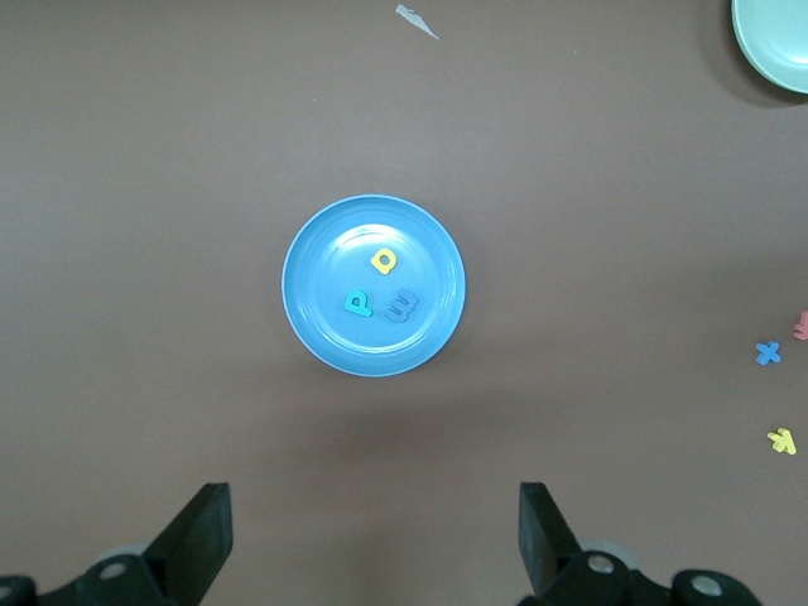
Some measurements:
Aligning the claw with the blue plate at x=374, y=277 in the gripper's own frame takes 28mm to the left and 63mm up.
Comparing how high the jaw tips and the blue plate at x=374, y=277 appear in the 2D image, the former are lower.
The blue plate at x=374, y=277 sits 393mm from the gripper's fingertips.
